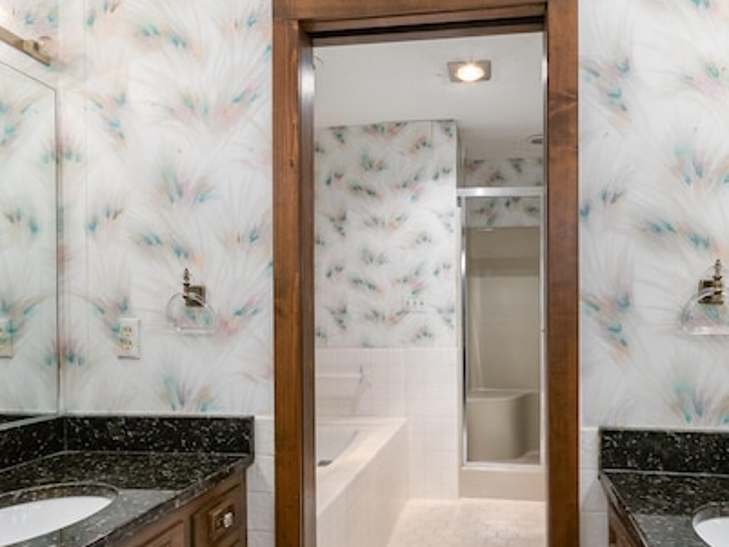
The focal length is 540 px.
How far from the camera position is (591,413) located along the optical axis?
1.34 m

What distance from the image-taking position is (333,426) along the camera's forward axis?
134 inches

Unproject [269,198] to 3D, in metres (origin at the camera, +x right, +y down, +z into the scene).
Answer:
(-0.26, -0.21, 1.61)

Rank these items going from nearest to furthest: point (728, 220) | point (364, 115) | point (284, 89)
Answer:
1. point (728, 220)
2. point (284, 89)
3. point (364, 115)

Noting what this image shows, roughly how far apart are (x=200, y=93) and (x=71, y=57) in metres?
0.43

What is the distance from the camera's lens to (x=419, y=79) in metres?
2.94

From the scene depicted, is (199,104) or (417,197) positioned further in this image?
(417,197)

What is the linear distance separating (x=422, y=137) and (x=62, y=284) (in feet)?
8.06

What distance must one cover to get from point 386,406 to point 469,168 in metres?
2.00

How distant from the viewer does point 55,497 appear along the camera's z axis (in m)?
1.33

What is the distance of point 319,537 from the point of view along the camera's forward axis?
193 cm

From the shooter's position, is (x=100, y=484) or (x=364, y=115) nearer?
(x=100, y=484)

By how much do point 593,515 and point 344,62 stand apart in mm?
2348

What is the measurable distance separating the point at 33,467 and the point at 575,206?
159 cm

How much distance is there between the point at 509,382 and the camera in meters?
4.03

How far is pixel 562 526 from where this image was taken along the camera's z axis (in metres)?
1.33

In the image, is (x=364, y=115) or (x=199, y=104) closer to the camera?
(x=199, y=104)

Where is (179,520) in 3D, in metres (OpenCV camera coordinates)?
(-0.42, 0.57, 1.26)

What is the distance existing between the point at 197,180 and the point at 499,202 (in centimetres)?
278

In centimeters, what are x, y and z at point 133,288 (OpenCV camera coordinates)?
(-68, 5, 171)

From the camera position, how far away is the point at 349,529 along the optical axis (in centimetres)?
225

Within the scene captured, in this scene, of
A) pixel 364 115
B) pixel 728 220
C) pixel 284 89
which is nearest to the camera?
pixel 728 220

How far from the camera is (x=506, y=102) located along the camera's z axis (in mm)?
3193
